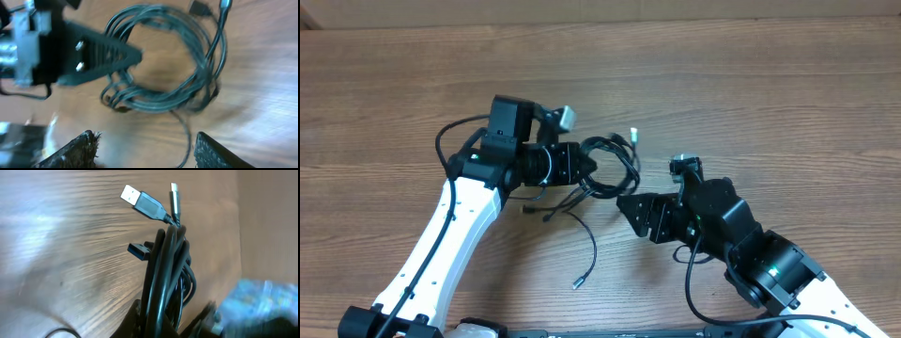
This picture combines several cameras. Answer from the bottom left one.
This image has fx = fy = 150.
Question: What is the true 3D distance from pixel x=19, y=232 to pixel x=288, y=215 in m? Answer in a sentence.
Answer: Measured point to point, pixel x=19, y=232 and pixel x=288, y=215 are 0.921 m apart.

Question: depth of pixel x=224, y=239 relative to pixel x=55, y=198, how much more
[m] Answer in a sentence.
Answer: The camera's distance to pixel x=224, y=239 is greater than its distance to pixel x=55, y=198 by 0.443 m.

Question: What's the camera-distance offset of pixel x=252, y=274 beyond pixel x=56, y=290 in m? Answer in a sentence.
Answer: Relative to the camera, pixel x=252, y=274 is deeper than pixel x=56, y=290 by 0.617 m.

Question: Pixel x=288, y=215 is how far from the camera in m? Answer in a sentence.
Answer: The picture puts pixel x=288, y=215 at a depth of 0.660 m.

